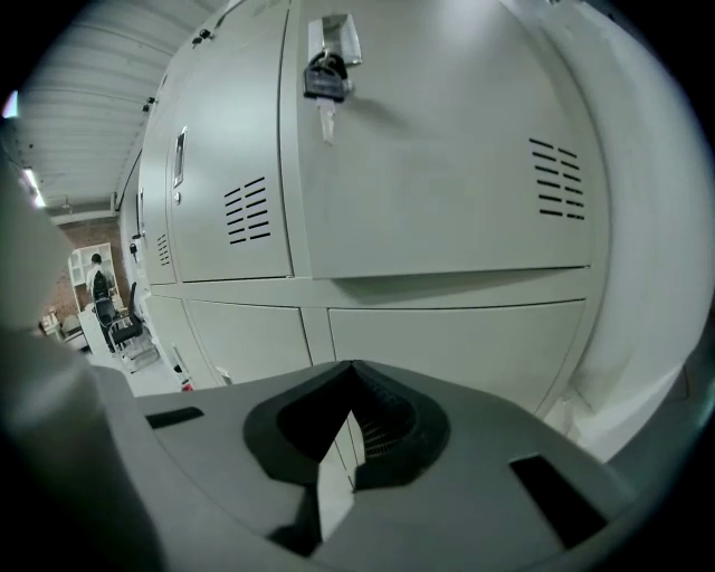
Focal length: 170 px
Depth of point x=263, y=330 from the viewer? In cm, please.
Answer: 19.4 cm.
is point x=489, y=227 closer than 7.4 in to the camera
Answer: Yes.
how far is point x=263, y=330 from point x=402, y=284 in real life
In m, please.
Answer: 0.177 m.
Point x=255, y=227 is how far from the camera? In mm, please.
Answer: 157 mm.
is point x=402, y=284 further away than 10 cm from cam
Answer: Yes.
